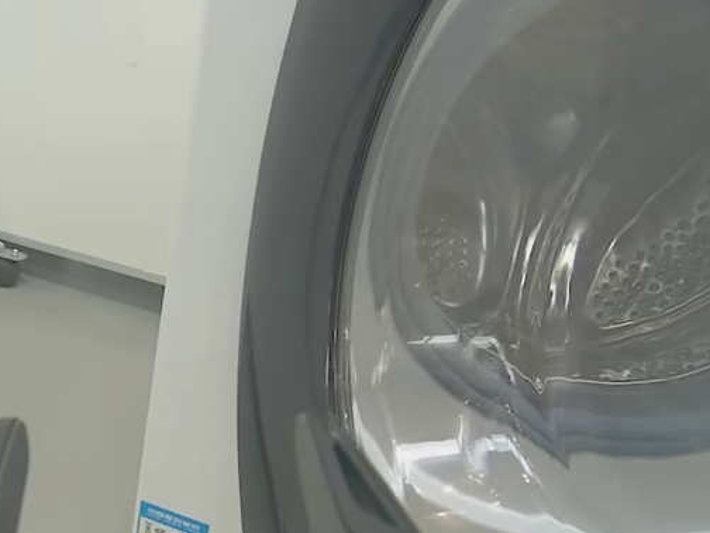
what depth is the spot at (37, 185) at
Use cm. 108.2cm
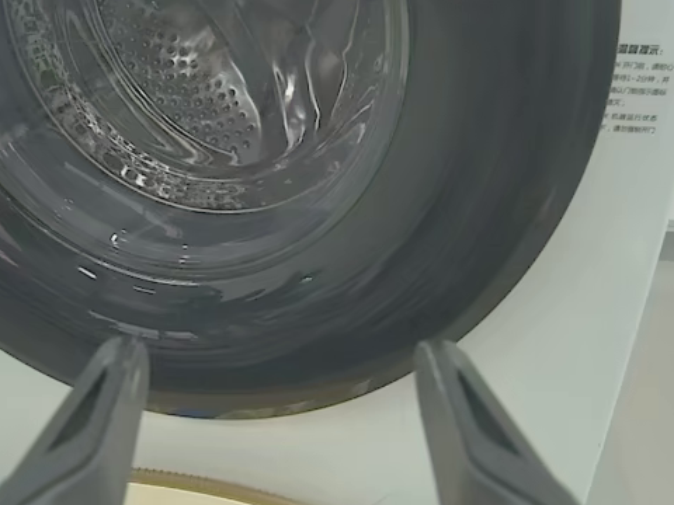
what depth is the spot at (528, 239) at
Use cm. 35.4cm
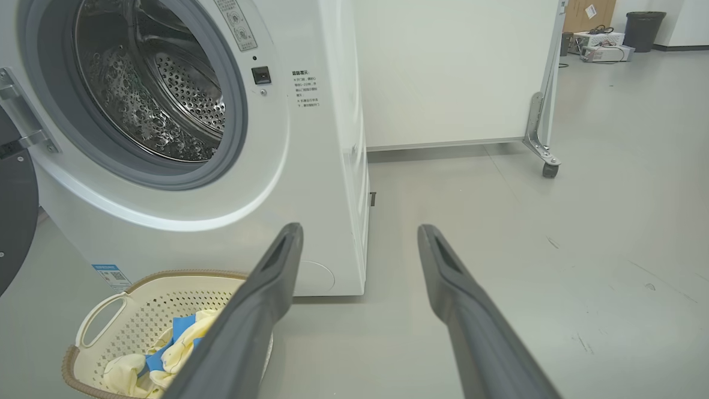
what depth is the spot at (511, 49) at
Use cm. 88.1cm
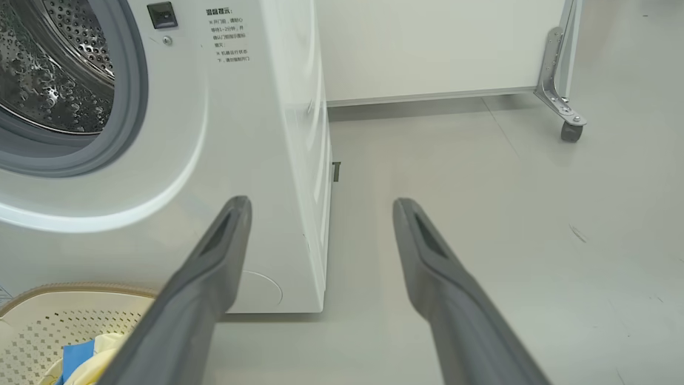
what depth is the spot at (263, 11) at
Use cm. 27.5cm
